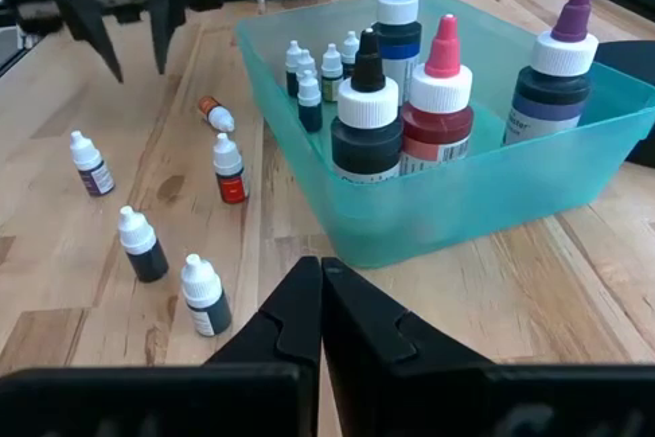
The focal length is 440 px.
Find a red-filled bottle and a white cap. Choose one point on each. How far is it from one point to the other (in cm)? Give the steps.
Red-filled bottle: pixel (437, 112), depth ≈ 20.0 cm
White cap: pixel (201, 280), depth ≈ 19.9 cm
Difference in the image plane ≈ 13.2 cm
Depth difference = 20.0 − 19.9 = 0.1 cm
Total distance = √(difference in the image plane² + depth difference²) = √(13.2² + 0.1²) = 13.2 cm
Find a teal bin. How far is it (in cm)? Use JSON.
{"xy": [392, 219], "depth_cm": 21.2}
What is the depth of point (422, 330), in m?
0.068
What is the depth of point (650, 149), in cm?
27.5
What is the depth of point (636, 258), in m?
0.228
